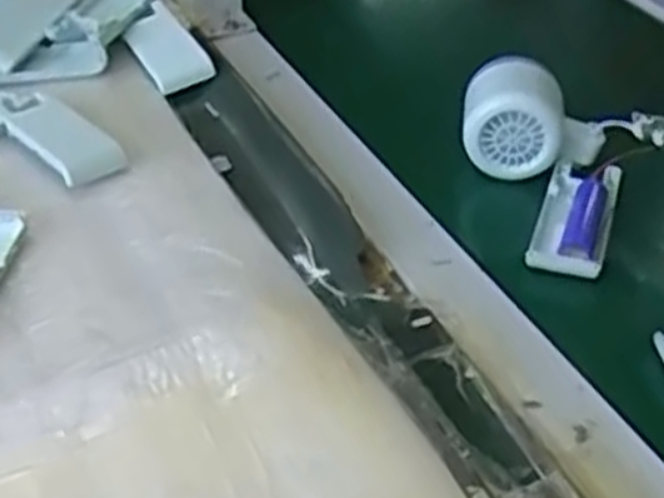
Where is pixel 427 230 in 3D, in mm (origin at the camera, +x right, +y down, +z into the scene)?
(51, -10, 531)

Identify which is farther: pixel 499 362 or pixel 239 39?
pixel 239 39

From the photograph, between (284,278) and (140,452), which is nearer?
(140,452)

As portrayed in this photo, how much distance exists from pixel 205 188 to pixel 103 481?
19.9 centimetres

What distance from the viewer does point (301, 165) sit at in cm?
57.3

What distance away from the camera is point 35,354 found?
454mm

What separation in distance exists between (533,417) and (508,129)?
0.20 metres

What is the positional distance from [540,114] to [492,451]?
0.23 m

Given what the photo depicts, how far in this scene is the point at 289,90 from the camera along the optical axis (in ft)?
2.13

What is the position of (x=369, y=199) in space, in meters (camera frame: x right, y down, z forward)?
(0.021, -0.027, 0.549)

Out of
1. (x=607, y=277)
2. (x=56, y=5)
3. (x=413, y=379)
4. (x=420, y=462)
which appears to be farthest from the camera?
(x=56, y=5)

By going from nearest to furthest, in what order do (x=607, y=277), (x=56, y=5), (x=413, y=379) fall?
(x=413, y=379) → (x=607, y=277) → (x=56, y=5)

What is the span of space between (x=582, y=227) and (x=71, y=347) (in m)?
0.27

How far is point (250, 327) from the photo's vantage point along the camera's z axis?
1.507ft

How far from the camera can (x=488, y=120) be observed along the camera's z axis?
56.4 cm

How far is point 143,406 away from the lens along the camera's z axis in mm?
427

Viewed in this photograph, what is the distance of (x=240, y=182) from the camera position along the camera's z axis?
597 mm

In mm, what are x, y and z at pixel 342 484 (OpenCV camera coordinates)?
(4, 92, 387)

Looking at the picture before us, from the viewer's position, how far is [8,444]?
1.340 feet

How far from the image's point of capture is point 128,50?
68.1 cm

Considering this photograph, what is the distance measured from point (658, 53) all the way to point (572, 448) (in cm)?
129.8

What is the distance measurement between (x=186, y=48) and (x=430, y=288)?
10.73 inches

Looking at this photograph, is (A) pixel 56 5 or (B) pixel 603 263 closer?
(B) pixel 603 263
